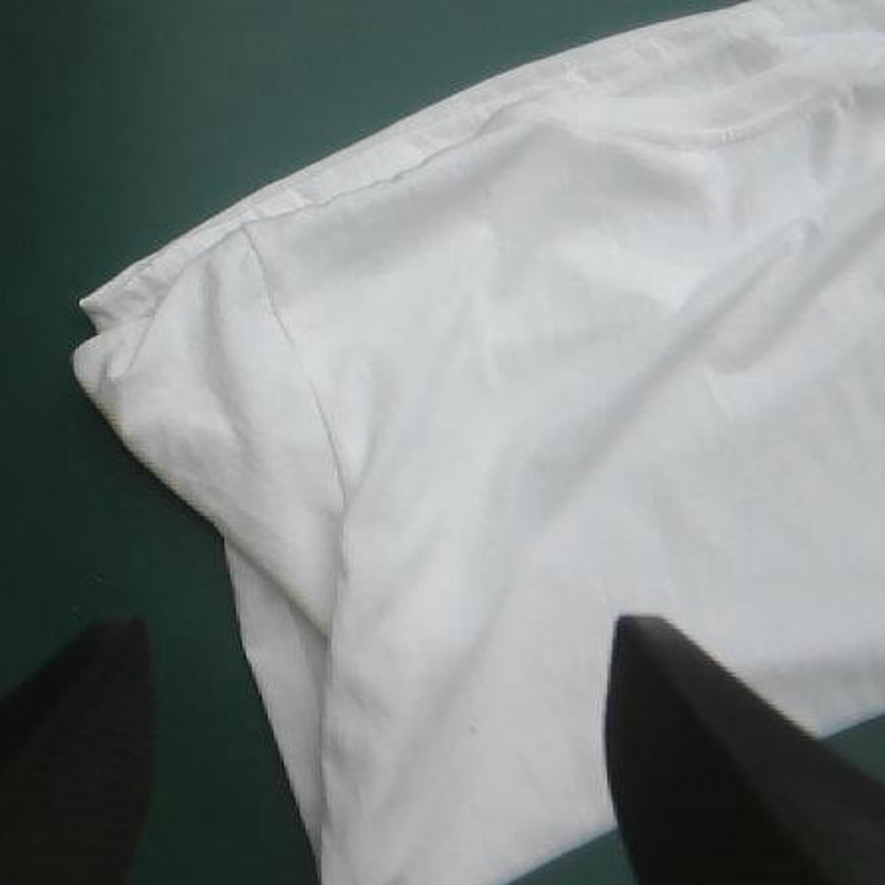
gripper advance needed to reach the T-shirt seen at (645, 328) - 0.289 m.
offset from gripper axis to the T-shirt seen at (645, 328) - Right: 0.110 m, down: 0.033 m.
